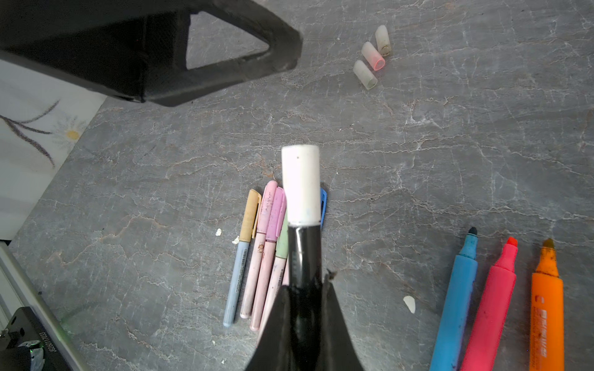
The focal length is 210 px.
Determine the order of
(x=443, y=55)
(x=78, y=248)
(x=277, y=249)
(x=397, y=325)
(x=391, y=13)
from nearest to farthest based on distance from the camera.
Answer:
(x=397, y=325), (x=277, y=249), (x=443, y=55), (x=391, y=13), (x=78, y=248)

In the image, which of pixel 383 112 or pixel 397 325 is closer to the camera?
pixel 397 325

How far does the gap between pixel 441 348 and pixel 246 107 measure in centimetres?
33.5

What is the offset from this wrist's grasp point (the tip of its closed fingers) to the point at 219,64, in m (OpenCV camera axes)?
(-0.042, -0.105, 0.011)

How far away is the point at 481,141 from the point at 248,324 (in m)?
0.288

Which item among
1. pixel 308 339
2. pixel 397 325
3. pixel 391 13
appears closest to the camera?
pixel 308 339

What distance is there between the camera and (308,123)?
0.275m

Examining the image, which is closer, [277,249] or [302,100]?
[277,249]

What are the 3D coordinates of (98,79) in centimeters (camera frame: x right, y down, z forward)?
(-8.2, -3.8, 8.4)

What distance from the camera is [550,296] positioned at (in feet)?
0.475

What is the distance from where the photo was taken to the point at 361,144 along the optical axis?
0.792 ft

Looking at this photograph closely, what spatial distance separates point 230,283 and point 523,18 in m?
0.426

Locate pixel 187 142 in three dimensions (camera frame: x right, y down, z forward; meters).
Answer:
(-0.186, -0.057, 0.340)

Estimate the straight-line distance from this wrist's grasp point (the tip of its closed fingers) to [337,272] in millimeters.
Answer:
120

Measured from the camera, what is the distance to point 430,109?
0.229 metres

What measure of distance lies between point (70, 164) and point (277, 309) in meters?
0.601

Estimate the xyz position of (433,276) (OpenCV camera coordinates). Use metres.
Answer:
(0.114, 0.077, 0.180)

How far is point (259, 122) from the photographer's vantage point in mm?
304

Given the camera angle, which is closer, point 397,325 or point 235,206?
point 397,325

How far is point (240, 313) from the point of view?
0.701 feet

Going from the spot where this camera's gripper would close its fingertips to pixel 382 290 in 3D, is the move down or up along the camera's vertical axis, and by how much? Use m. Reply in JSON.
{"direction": "down", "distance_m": 0.042}

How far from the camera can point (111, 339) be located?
26.5 cm

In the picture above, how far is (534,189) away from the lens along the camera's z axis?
178 millimetres

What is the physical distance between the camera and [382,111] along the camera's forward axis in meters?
0.247

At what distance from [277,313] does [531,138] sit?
0.849 ft

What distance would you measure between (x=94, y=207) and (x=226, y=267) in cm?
30.1

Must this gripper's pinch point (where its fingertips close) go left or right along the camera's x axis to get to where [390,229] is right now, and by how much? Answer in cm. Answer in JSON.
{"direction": "right", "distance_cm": 8.5}
